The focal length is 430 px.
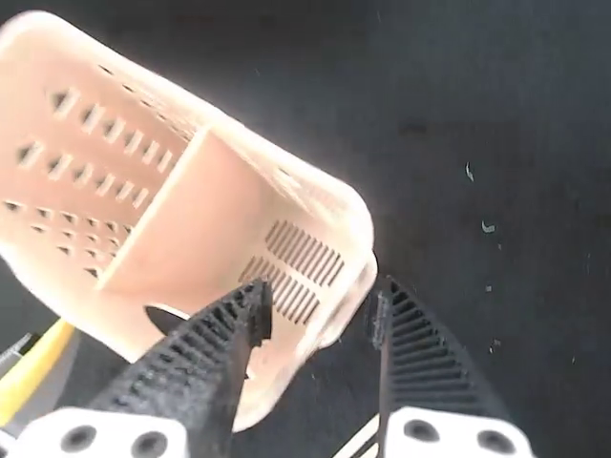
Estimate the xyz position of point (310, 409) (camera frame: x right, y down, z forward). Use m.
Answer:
(-0.003, 0.111, 0.264)

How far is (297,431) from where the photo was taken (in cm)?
26.5

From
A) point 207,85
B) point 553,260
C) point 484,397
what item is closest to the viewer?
point 484,397

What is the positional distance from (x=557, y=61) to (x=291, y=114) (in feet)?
0.546

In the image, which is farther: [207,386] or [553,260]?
[553,260]

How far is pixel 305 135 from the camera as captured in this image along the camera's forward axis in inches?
11.22

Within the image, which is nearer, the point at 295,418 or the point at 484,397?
the point at 484,397

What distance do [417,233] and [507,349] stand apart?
83mm

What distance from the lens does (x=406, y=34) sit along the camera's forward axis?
281mm

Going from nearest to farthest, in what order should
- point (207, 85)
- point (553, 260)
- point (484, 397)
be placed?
point (484, 397) → point (553, 260) → point (207, 85)

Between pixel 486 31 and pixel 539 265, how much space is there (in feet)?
0.490

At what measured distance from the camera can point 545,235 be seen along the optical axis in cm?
25.1

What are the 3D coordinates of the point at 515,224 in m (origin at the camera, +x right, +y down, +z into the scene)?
(0.118, -0.003, 0.255)

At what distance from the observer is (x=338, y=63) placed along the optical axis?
0.287m

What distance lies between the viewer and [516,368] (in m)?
0.246

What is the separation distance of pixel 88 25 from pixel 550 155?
337 mm

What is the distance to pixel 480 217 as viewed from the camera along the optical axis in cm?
25.9

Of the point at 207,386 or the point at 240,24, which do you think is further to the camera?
the point at 240,24

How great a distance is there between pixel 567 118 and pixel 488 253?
9.3cm

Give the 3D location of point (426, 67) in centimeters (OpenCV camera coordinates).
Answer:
(7.1, -10.4, 27.6)

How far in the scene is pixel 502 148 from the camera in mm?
261

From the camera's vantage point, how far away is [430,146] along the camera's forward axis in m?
0.269

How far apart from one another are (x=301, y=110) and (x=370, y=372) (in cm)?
17.4
